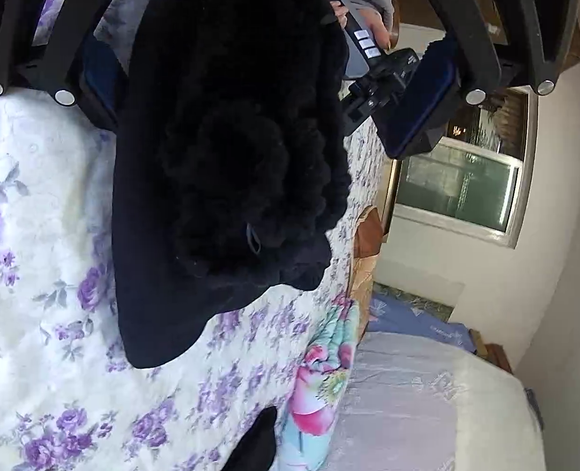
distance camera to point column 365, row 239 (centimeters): 94.1
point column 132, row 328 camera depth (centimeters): 9.5
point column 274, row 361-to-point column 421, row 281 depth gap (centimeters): 151.5
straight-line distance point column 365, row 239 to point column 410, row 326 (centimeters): 100.2
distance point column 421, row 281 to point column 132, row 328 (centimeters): 209.6
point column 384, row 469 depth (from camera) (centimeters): 63.3
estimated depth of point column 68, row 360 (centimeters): 8.2
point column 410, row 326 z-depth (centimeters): 161.8
